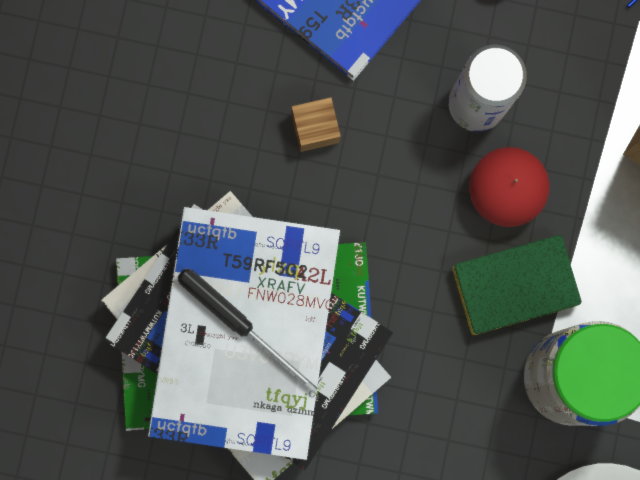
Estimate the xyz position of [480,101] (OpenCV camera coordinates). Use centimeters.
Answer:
(13.5, -11.7, 142.3)

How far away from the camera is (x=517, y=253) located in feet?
4.975

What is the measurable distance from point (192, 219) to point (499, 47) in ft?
0.985

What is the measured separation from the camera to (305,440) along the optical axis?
1436mm

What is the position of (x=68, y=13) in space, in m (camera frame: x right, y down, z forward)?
(-0.231, -0.208, 1.553)

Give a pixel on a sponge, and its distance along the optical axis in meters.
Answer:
(516, 284), 1.513 meters

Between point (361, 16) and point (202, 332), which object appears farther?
point (361, 16)

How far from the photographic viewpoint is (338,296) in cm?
151.5

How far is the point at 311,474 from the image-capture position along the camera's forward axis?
1.514 m

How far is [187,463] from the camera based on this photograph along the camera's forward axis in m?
1.512

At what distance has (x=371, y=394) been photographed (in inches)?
58.45

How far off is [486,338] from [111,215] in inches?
14.11

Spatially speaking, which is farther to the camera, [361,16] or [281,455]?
[361,16]

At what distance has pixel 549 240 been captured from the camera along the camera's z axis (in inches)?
59.78

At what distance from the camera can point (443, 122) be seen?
155.2cm

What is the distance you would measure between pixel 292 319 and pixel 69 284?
0.220 metres

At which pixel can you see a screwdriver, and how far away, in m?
[232,317], 1.430 m

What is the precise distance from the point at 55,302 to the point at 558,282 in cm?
45.3
